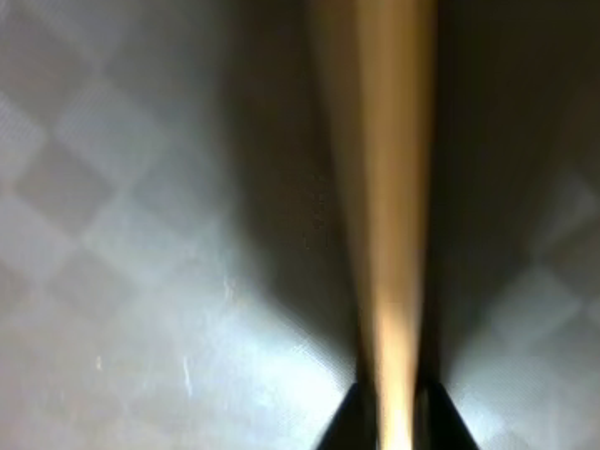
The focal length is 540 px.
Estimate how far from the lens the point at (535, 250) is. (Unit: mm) Roughly 78 millimetres from the viewpoint.
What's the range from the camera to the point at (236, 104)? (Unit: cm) Roughly 8 centimetres.
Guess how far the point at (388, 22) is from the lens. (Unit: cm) About 7 centimetres from the camera.
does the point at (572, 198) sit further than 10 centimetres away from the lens No.
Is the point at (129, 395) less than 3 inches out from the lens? No.
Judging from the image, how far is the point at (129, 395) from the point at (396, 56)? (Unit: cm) About 8 centimetres apart.
